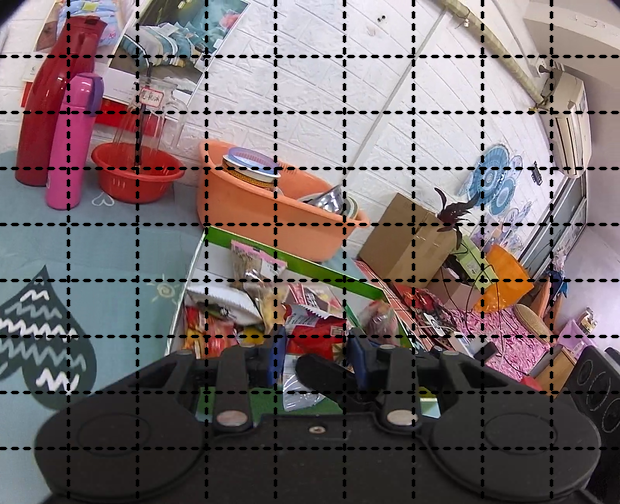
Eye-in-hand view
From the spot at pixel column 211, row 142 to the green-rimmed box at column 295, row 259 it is 30.7 cm.
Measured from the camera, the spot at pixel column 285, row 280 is 38.6 cm away.
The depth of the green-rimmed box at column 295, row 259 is 38.0 cm.
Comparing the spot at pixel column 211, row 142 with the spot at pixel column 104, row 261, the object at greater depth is the spot at pixel column 211, row 142.
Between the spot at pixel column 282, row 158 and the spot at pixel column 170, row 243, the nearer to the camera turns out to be the spot at pixel column 170, row 243.
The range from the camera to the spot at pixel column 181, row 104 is 41.0 cm.
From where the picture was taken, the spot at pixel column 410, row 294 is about 86.9 cm away.
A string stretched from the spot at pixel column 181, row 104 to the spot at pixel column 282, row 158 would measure 28.3 cm.
